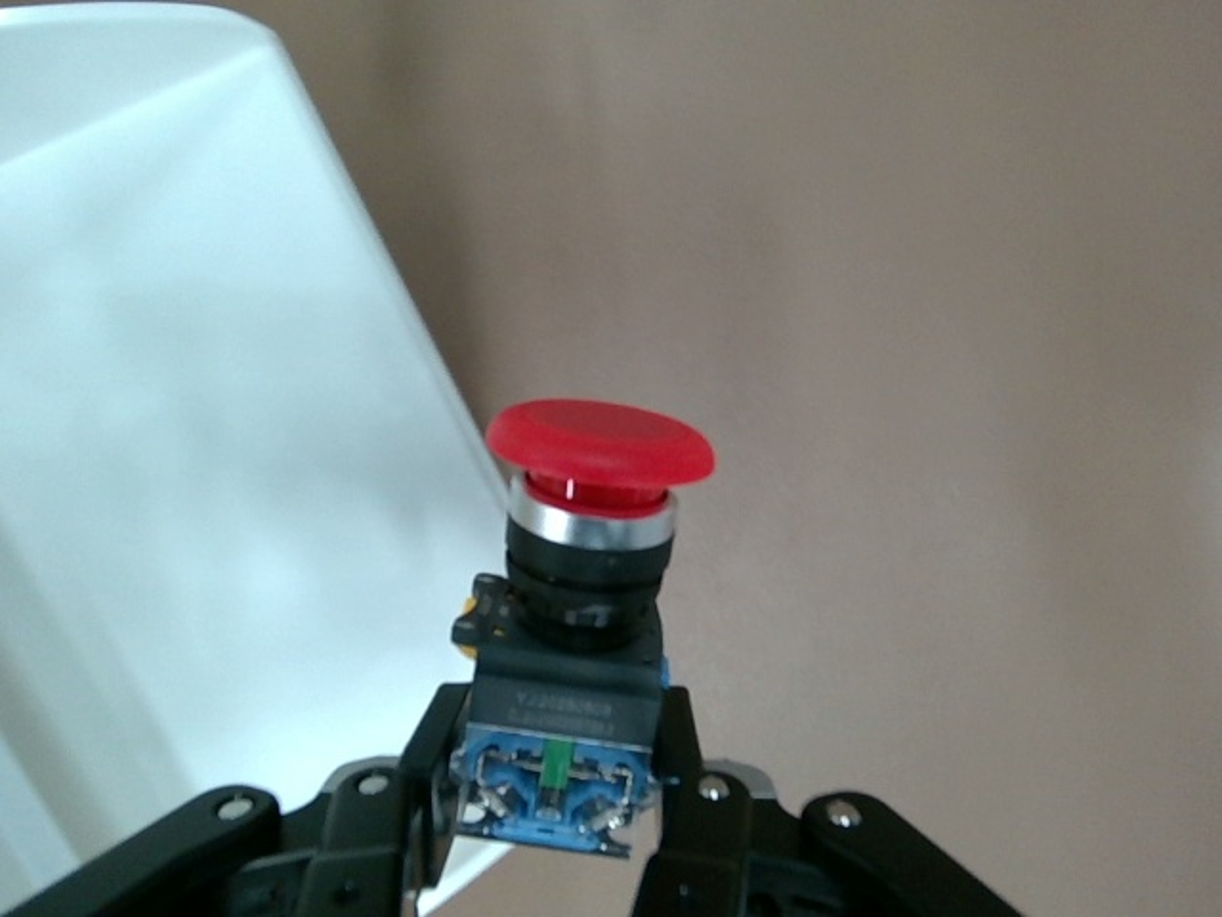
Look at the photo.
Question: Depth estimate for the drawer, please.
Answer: 10.6 inches

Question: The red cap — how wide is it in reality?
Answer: 1.5 inches

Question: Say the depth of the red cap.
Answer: 4.8 inches

